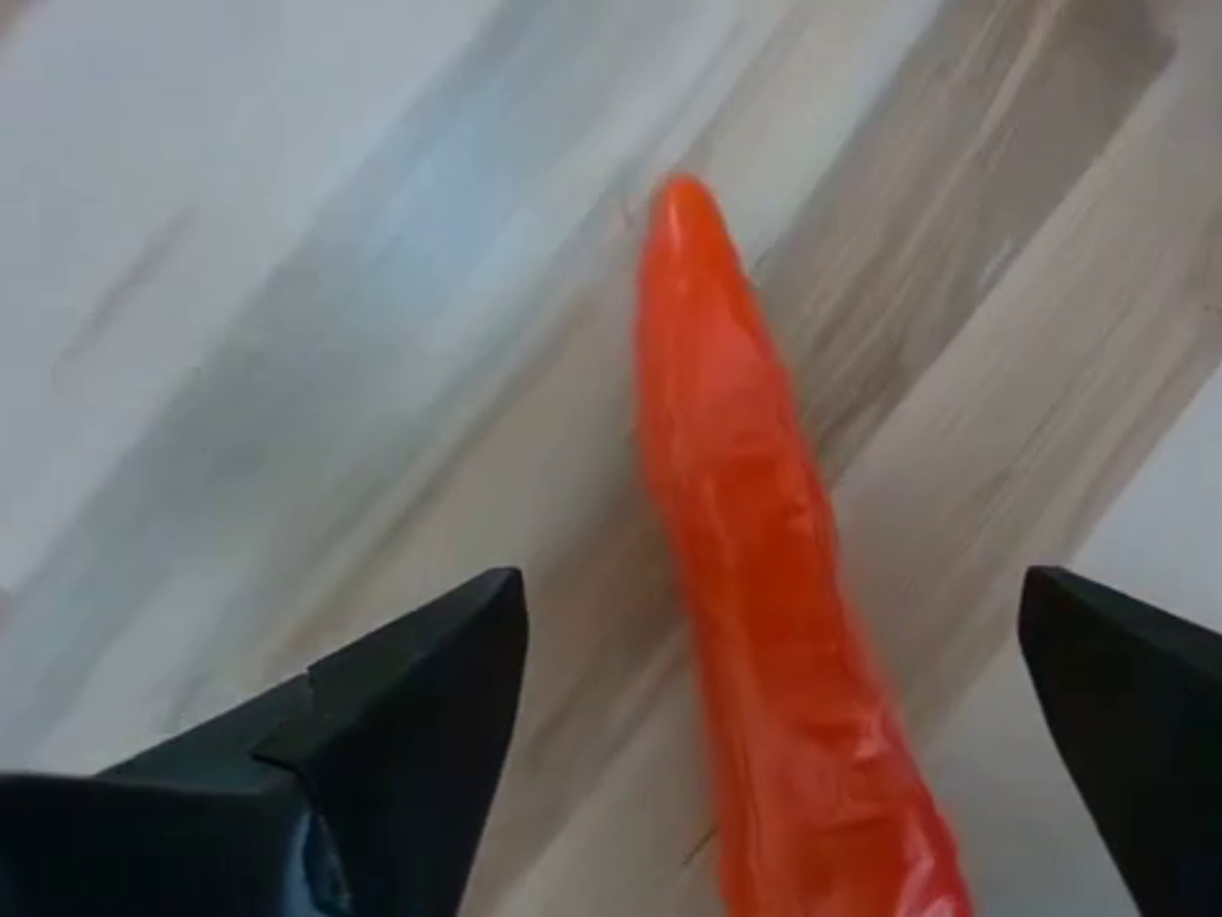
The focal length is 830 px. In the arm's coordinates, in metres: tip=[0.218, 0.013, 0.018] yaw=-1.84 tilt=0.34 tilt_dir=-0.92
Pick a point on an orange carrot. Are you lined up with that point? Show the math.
Orange carrot: at (765, 612)
Going straight down, the gripper lands at: (754, 594)
Offset right in the image ≈ 0.001 m
Offset up in the image ≈ -0.003 m
Image right, in the arm's axes = (cos(yaw), sin(yaw)) = (cos(-1.84), sin(-1.84)) = (-0.266, -0.964)
Image up, in the arm's axes = (-sin(yaw), cos(yaw)) = (0.964, -0.266)
Move = offset right · image right + offset up · image up = 0.001 · (-0.266, -0.964) + (-0.003) · (0.964, -0.266) = (-0.003, 0.000) m
Target = tip + move = (0.218, 0.013) + (-0.003, 0.000) = (0.215, 0.013) m
Length of the move = √((-0.003)² + 0.000²) = 0.003 m
Lined up (within 0.02 m)? 0.003 < 0.02, so yes
